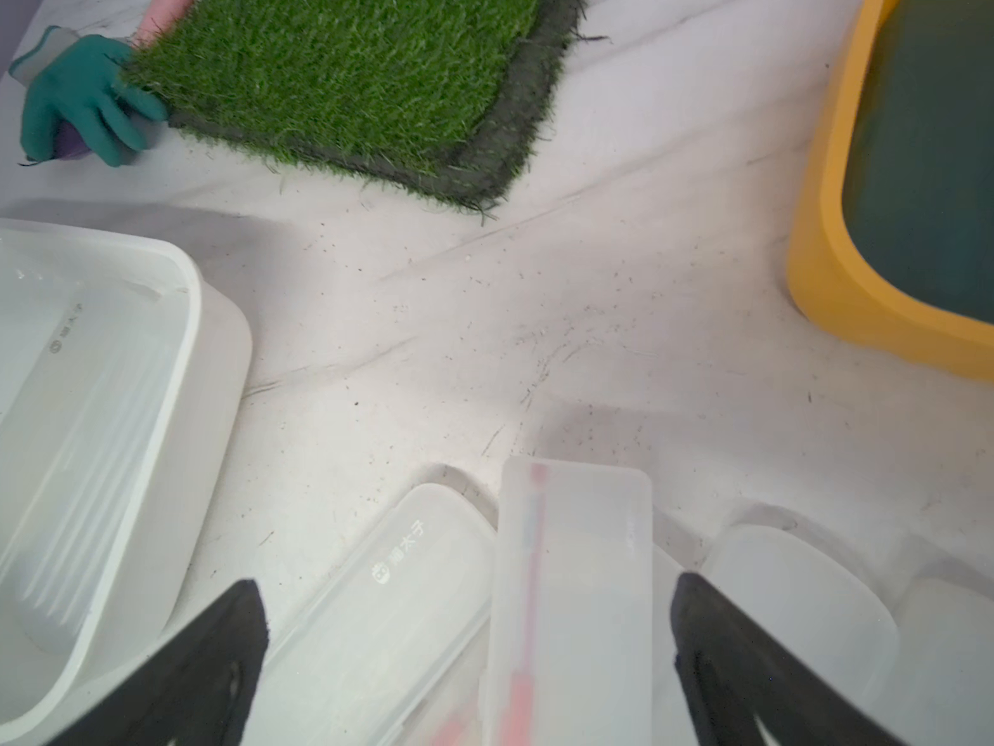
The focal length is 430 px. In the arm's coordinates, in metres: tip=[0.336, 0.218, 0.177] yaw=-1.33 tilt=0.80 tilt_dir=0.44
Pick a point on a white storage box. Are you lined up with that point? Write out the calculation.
White storage box: at (52, 379)
Where the gripper would land if lowered vertically: (514, 550)
Offset right in the image ≈ -0.328 m
Offset up in the image ≈ 0.097 m
Image right, in the arm's axes = (cos(yaw), sin(yaw)) = (cos(-1.33), sin(-1.33)) = (0.238, -0.971)
Image up, in the arm's axes = (-sin(yaw), cos(yaw)) = (0.971, 0.238)
Move = offset right × image right + offset up × image up = -0.328 × (0.238, -0.971) + 0.097 × (0.971, 0.238) = (0.016, 0.342) m
New position = tip + move = (0.336, 0.218) + (0.016, 0.342) = (0.352, 0.560) m
Length of the move = √(0.016² + 0.342²) = 0.342 m
Lined up (within 0.02 m)? 0.342 ≥ 0.02, so no
